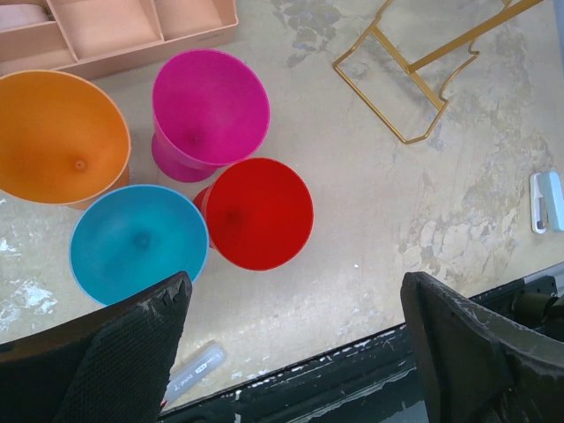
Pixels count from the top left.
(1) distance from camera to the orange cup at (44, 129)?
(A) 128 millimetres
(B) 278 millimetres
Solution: B
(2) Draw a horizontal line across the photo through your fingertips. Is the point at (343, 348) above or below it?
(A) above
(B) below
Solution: B
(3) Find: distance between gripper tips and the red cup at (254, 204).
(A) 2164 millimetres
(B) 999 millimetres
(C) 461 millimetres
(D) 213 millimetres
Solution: D
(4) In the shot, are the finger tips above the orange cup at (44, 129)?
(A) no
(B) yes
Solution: A
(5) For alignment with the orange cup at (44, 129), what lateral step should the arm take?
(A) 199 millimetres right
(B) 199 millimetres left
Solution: B
